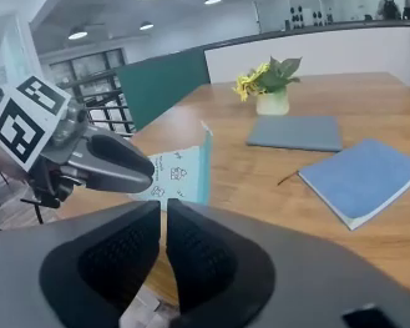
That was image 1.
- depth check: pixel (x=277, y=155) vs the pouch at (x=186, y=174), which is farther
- pixel (x=277, y=155)
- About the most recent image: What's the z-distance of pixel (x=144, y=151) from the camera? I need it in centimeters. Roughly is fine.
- 55 cm
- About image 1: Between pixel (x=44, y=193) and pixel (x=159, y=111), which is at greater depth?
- pixel (x=159, y=111)
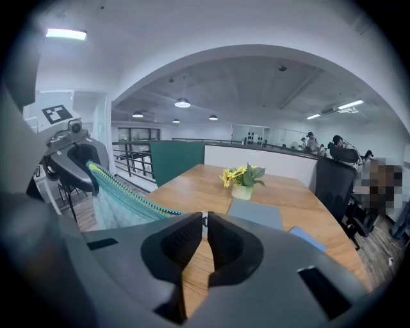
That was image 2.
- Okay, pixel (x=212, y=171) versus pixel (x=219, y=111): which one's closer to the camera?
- pixel (x=212, y=171)
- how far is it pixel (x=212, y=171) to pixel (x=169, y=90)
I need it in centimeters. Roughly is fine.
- 394 cm
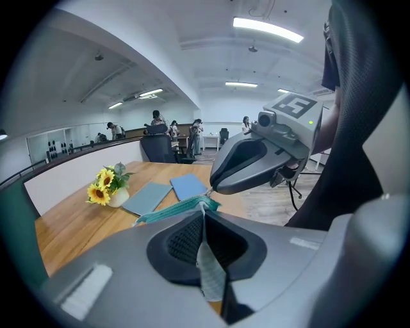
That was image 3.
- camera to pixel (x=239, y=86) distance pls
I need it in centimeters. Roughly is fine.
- 337 cm
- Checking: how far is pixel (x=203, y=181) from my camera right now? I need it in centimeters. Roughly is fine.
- 56 cm
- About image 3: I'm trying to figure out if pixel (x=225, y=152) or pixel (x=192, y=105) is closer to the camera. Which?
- pixel (x=225, y=152)
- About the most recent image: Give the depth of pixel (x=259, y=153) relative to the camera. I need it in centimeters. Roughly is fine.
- 12 cm
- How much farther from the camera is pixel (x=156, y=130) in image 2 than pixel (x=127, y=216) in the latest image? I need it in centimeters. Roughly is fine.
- 445 cm
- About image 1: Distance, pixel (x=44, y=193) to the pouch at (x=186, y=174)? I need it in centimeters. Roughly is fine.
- 23 cm
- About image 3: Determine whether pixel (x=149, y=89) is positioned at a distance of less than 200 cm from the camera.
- nope
